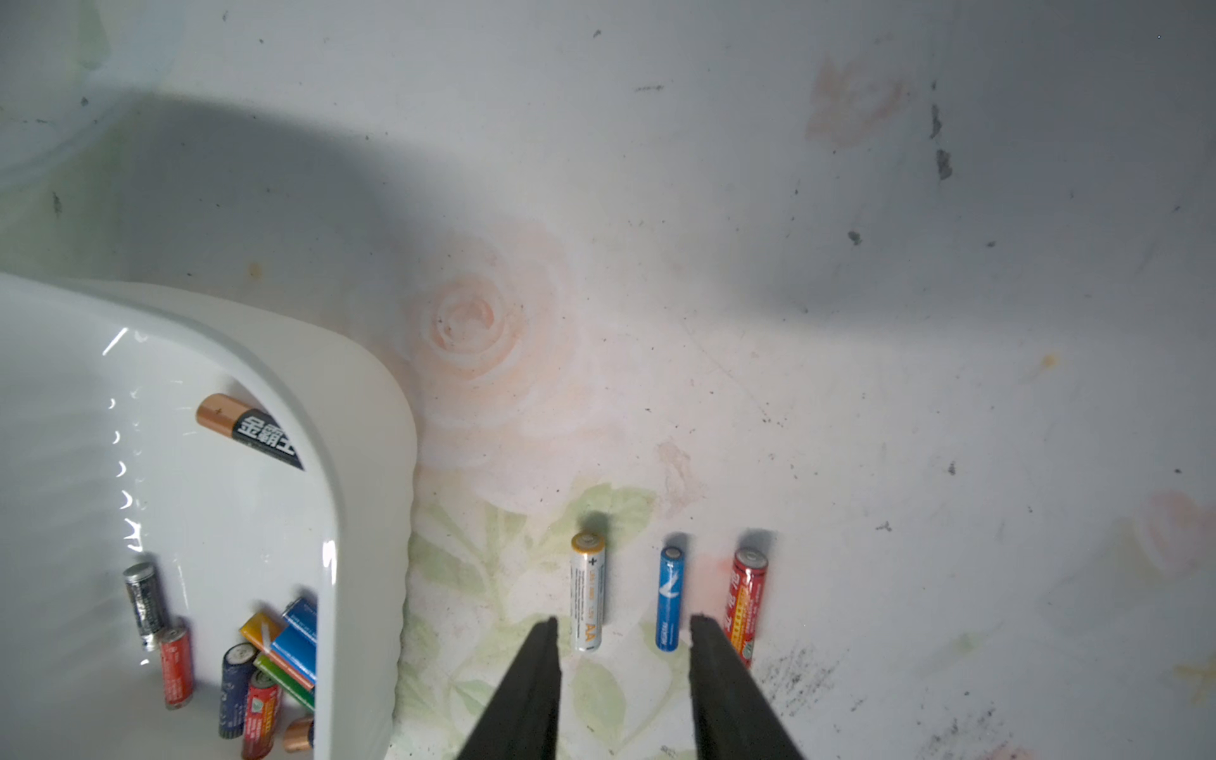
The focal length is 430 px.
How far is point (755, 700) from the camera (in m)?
0.068
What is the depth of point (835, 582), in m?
0.182
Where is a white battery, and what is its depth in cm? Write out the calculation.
Position in the image: (588, 589)
Edge pixels: (588, 531), (588, 650)
Size in the image = 650 − 531 = 119 px
Real size ≈ 5.1 cm
Distance = focal length × real size ÷ size in the image = 430 × 5.1 ÷ 119 = 18.4 cm
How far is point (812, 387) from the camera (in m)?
0.163
